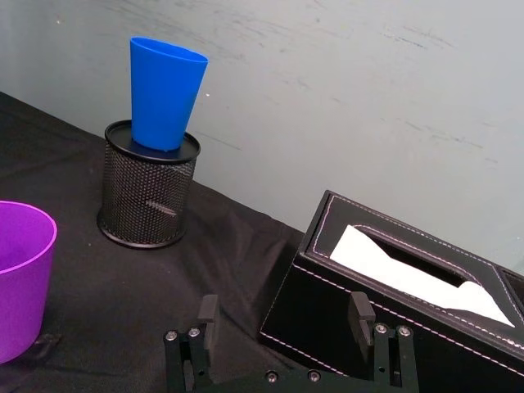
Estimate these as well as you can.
Query: How far do you reckon the blue cup seen at (168, 71) is from the purple cup seen at (28, 229)?
Result: The blue cup seen at (168, 71) and the purple cup seen at (28, 229) sit about 5.7 in from each other.
